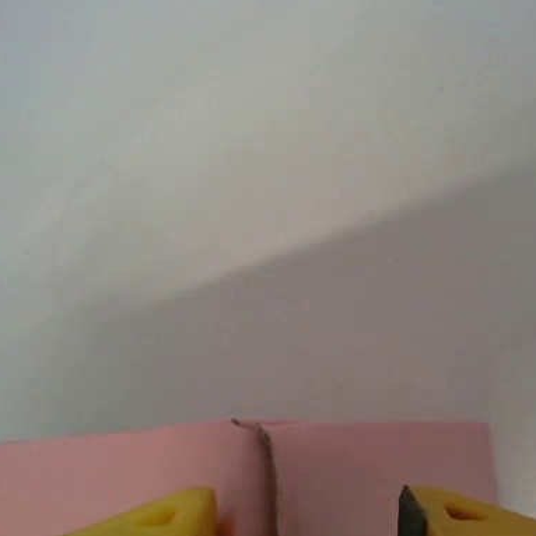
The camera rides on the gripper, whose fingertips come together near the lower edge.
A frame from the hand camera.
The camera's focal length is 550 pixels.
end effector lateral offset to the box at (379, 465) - 1.3 centimeters right.
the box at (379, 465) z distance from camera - 11.4 centimeters.
